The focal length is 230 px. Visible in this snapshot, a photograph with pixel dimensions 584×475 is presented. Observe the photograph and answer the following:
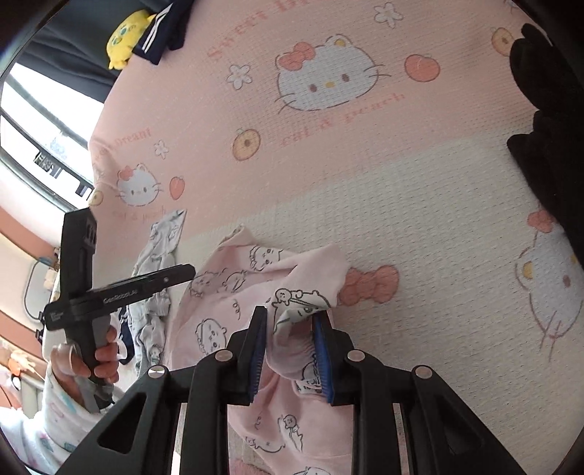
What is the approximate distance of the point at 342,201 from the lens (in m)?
0.25

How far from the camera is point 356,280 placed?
0.20m

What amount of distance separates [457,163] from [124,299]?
14.50 inches

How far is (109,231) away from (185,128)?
1.306 ft

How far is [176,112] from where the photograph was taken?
15.23 inches

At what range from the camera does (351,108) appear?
0.29m

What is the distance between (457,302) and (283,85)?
15.47 inches

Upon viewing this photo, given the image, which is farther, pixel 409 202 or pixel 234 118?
pixel 234 118

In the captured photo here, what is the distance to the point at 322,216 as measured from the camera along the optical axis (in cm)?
25.7

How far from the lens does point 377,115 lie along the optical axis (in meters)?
0.26

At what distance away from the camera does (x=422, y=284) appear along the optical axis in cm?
16.0

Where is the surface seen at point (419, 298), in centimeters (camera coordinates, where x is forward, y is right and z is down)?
(15.8, 10.6, 4.2)

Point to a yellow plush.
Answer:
(126, 33)

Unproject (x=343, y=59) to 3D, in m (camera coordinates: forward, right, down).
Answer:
(0.263, 0.088, -0.307)

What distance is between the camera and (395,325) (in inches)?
6.44

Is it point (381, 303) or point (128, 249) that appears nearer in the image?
point (381, 303)

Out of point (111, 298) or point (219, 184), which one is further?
point (219, 184)

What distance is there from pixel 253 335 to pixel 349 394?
0.160 feet

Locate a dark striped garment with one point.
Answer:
(160, 29)
